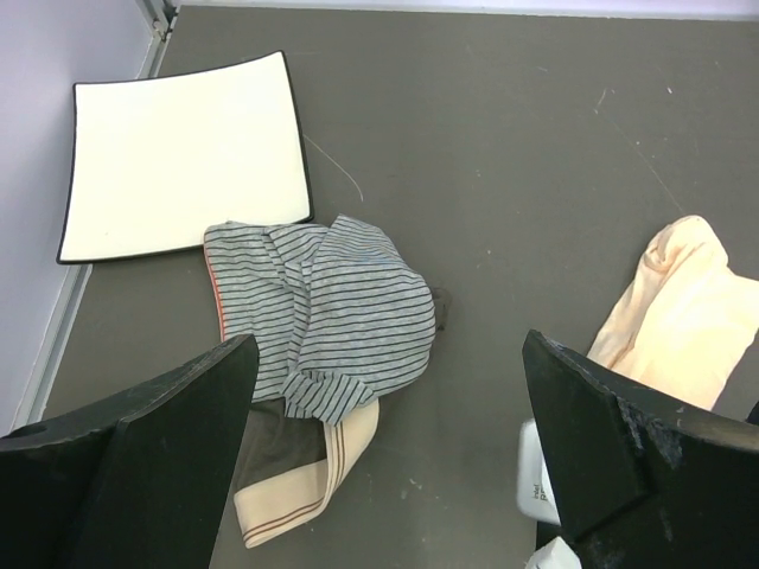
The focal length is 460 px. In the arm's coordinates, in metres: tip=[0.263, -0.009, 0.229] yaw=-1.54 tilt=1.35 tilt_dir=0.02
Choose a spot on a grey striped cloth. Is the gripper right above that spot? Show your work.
Grey striped cloth: at (338, 314)
Where the gripper would land: (388, 446)
Error right in the image: about -0.035 m
Error up in the image: about 0.084 m
Image right, in the arm's axes = (cos(yaw), sin(yaw)) = (cos(-1.54), sin(-1.54)) = (0.031, -1.000)
Image up, in the arm's axes = (-sin(yaw), cos(yaw)) = (1.000, 0.031)
Move = error right * image right + error up * image up = -0.035 * (0.031, -1.000) + 0.084 * (1.000, 0.031) = (0.083, 0.038) m
Goal = tip + move = (0.263, -0.009) + (0.083, 0.038) = (0.346, 0.029) m
Length of the move = sqrt(0.083^2 + 0.038^2) = 0.091 m
Lined up (within 0.02 m)? 0.091 >= 0.02, so no
